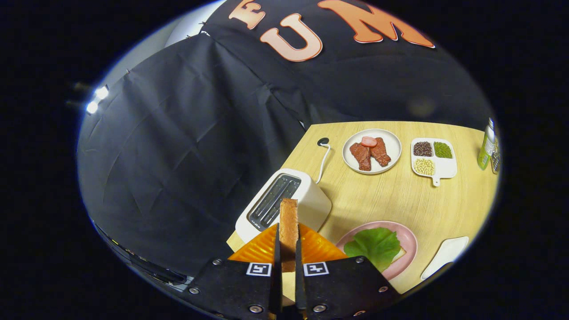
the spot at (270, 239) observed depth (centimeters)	11
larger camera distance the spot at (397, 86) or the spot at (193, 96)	spot at (193, 96)
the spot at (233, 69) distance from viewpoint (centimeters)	66
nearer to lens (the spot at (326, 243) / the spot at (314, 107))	spot at (326, 243)
